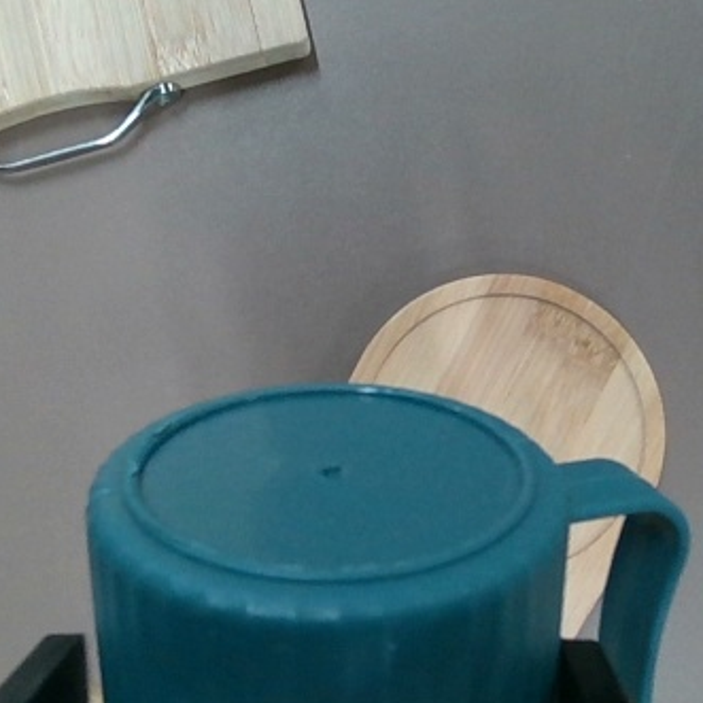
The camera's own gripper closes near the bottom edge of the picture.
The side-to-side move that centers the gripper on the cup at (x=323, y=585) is 0.004 m to the right.
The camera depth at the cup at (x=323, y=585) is 0.106 m.
